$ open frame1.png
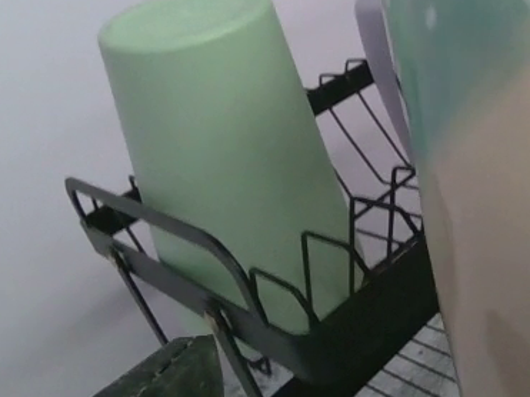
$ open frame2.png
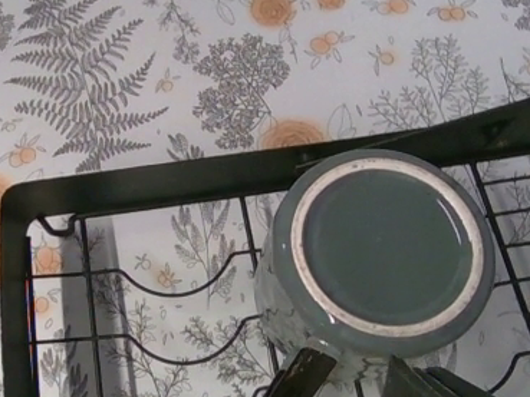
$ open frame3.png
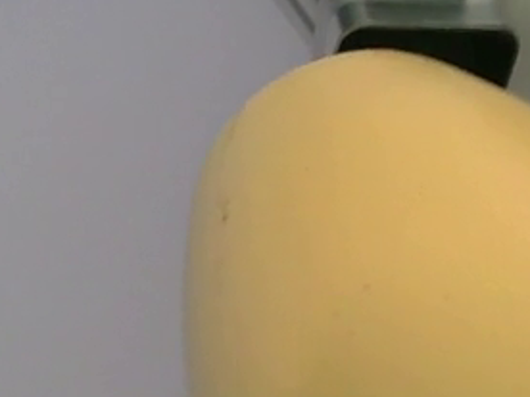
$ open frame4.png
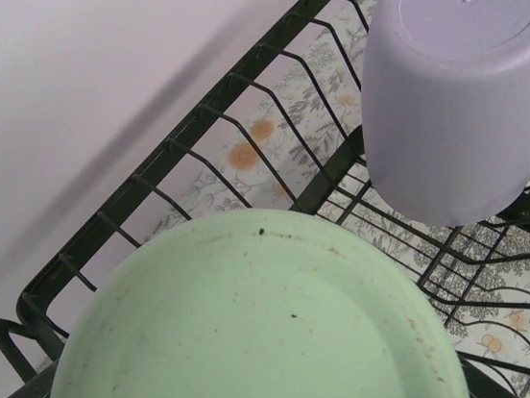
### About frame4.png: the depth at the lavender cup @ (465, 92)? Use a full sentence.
The z-distance from the camera to the lavender cup @ (465, 92) is 12.0 cm.

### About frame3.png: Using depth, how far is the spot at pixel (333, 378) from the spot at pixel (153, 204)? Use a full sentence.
The Euclidean distance from the spot at pixel (333, 378) to the spot at pixel (153, 204) measures 52.3 cm.

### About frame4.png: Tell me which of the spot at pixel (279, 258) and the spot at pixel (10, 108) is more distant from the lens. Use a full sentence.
Of the two, the spot at pixel (279, 258) and the spot at pixel (10, 108), the farther is the spot at pixel (10, 108).

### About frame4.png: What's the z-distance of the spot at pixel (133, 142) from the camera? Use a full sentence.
The spot at pixel (133, 142) sits 38.9 cm from the camera.

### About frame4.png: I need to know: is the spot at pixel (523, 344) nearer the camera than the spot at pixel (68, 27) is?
No.

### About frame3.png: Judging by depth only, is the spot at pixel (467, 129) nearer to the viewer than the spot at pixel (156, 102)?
Yes.

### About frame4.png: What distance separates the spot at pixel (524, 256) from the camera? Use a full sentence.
The distance from the camera to the spot at pixel (524, 256) comes out to 37.0 cm.

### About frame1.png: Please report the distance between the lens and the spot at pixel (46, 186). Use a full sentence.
The z-distance from the camera to the spot at pixel (46, 186) is 48.5 cm.

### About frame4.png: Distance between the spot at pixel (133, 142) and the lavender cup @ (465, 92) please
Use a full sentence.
In the real scene, the spot at pixel (133, 142) and the lavender cup @ (465, 92) are separated by 32.5 cm, point to point.

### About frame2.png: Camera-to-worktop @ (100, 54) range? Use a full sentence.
The distance between the lens and the worktop @ (100, 54) is 40.0 cm.

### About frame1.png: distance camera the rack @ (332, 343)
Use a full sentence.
In camera coordinates, the rack @ (332, 343) has a depth of 18.2 cm.

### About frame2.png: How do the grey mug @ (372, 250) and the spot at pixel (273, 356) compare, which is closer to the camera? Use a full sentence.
In the comparison between the grey mug @ (372, 250) and the spot at pixel (273, 356), the closer to the camera is the grey mug @ (372, 250).

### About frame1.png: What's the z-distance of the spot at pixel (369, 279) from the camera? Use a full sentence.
The scene depth at the spot at pixel (369, 279) is 19.3 cm.

